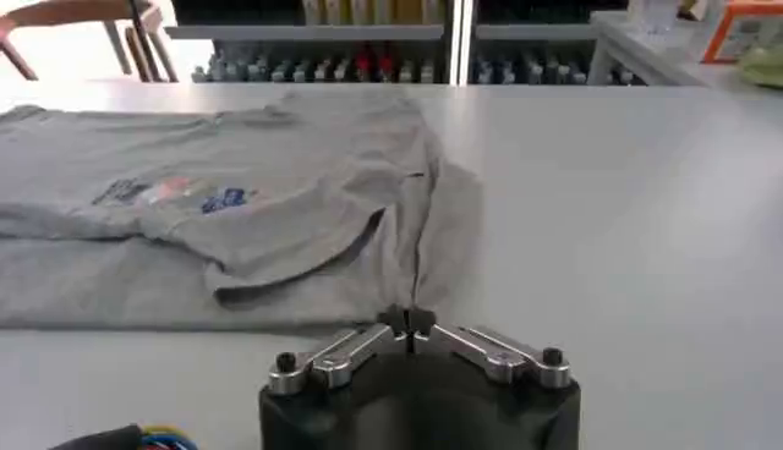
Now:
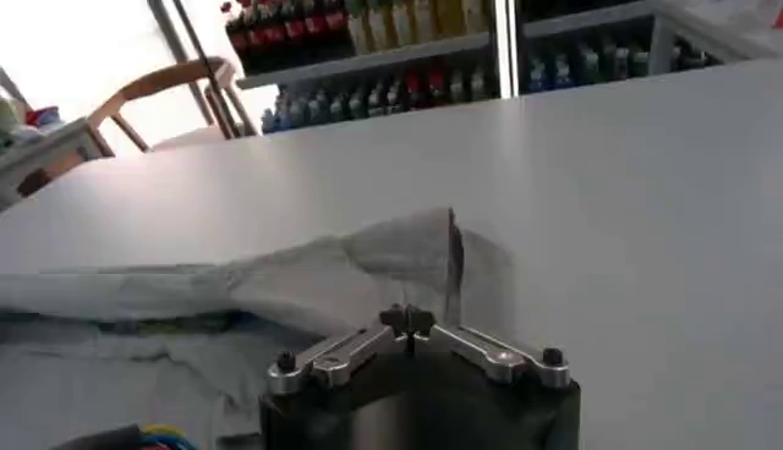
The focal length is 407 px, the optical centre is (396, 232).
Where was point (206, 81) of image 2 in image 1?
[128, 23]
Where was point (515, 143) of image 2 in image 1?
[474, 127]
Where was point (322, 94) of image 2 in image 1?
[264, 60]
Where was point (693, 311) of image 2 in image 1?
[648, 303]
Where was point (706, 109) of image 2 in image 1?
[650, 122]
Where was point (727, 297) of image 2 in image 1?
[677, 292]
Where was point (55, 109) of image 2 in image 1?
out of view
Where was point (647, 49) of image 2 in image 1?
[586, 70]
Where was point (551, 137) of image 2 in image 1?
[509, 126]
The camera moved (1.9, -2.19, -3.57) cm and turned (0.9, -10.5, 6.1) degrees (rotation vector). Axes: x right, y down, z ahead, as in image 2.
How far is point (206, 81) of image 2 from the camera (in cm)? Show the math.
Match in image 1: (128, 23)
Lens distortion: small
Corrected for the turn = (128, 23) rotated by (-0.9, 10.5, -6.1) degrees = (208, 74)
Parallax in y = 74 - 81 = -7 px, too small to triangulate
Depth: about 212.5 cm
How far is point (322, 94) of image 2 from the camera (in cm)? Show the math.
Match in image 1: (264, 60)
Lens distortion: small
Corrected for the turn = (264, 60) rotated by (-0.9, 10.5, -6.1) degrees = (327, 85)
Parallax in y = 85 - 94 = -9 px, too small to triangulate
Depth: about 151.3 cm
